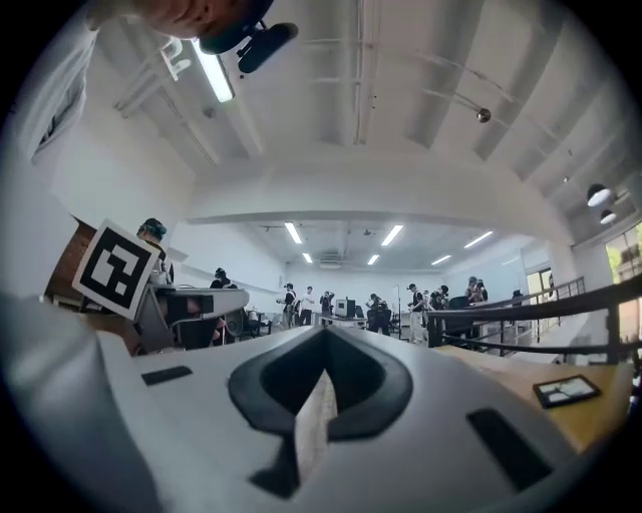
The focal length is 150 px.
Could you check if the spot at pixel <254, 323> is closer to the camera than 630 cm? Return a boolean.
True
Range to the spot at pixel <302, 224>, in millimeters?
4406 mm.
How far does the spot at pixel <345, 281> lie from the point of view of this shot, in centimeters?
572.5 cm.
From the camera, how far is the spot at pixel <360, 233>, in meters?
4.839 m.
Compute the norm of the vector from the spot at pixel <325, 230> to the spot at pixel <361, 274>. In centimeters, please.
231.1 cm.
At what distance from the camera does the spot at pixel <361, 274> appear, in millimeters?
5768 mm.
